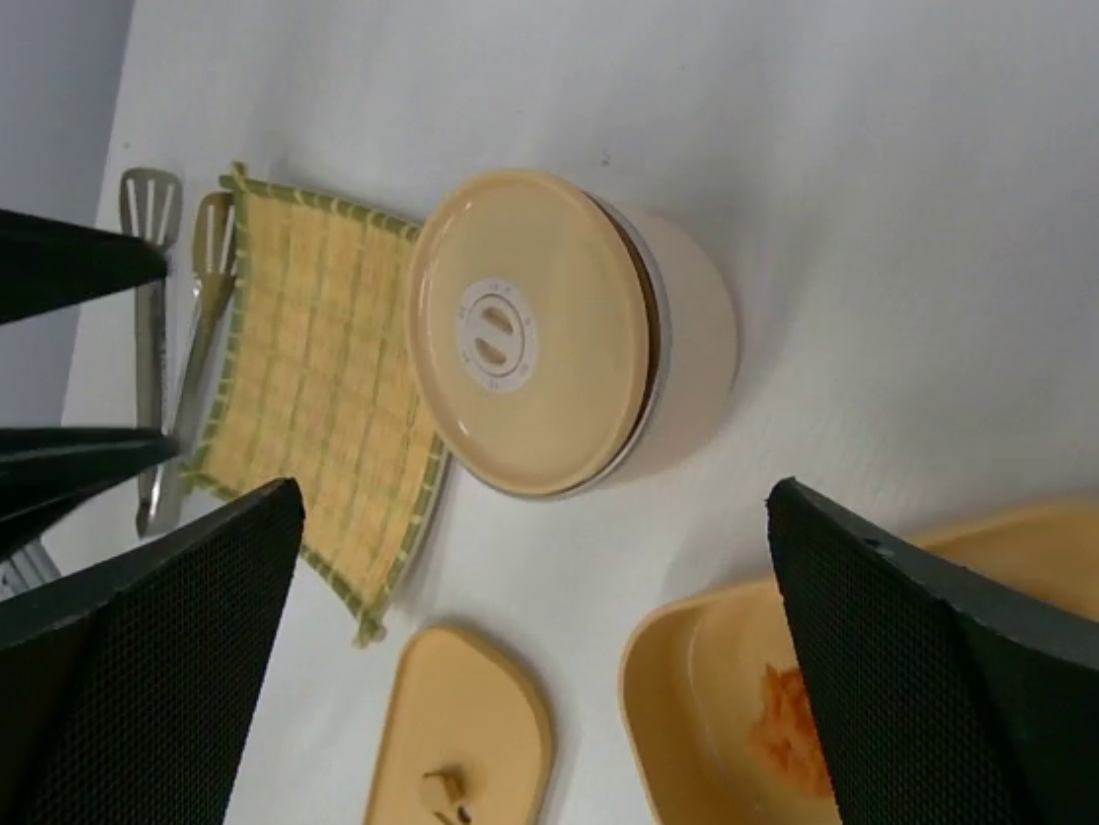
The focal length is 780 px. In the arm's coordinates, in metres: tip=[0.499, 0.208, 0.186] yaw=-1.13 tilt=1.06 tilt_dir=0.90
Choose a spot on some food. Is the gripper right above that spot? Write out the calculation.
Food: pixel (784, 745)
Where the gripper would land: (814, 452)
Error right in the picture ≈ 0.000 m
Error up in the picture ≈ -0.095 m
Picture right, in the arm's axes = (cos(yaw), sin(yaw)) = (cos(-1.13), sin(-1.13)) = (0.427, -0.904)
Picture up, in the arm's axes = (-sin(yaw), cos(yaw)) = (0.904, 0.427)
Move = error right × picture right + error up × picture up = 0.000 × (0.427, -0.904) + (-0.095) × (0.904, 0.427) = (-0.086, -0.041) m
Target = tip + move = (0.499, 0.208) + (-0.086, -0.041) = (0.413, 0.167) m
Distance to move = √((-0.086)² + (-0.041)²) = 0.095 m
Lined up (within 0.02 m)? 0.095 ≥ 0.02, so no
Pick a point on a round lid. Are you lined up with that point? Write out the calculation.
Round lid: pixel (525, 308)
Where the gripper would land: (814, 452)
Error right in the picture ≈ -0.076 m
Error up in the picture ≈ 0.049 m
Picture right, in the arm's axes = (cos(yaw), sin(yaw)) = (cos(-1.13), sin(-1.13)) = (0.427, -0.904)
Picture up, in the arm's axes = (-sin(yaw), cos(yaw)) = (0.904, 0.427)
Move = error right × picture right + error up × picture up = -0.076 × (0.427, -0.904) + 0.049 × (0.904, 0.427) = (0.012, 0.090) m
Target = tip + move = (0.499, 0.208) + (0.012, 0.090) = (0.511, 0.298) m
Distance to move = √(0.012² + 0.090²) = 0.091 m
Lined up (within 0.02 m)? 0.091 ≥ 0.02, so no
